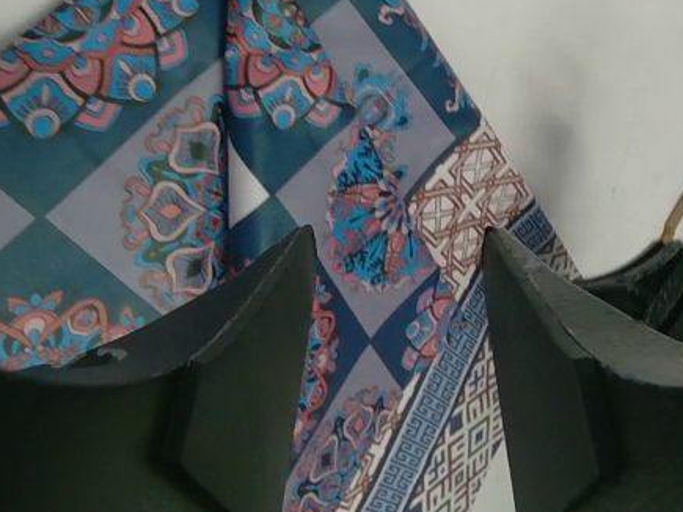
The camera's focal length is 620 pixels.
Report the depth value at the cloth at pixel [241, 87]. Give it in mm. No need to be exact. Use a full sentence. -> The cloth sits 251 millimeters from the camera.
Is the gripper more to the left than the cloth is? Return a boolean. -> False
